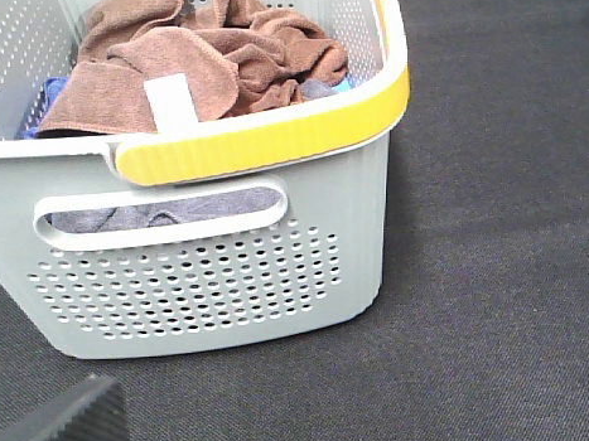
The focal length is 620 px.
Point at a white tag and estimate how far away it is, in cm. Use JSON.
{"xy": [168, 103], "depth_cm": 40.5}
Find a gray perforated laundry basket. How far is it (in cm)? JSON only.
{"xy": [207, 285], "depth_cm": 36.4}
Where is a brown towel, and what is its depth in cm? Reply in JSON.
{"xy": [207, 57], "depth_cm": 43.1}
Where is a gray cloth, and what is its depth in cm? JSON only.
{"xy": [179, 213], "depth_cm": 38.5}
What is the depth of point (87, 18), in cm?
57.1
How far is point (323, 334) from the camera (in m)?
0.432
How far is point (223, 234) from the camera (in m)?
0.333
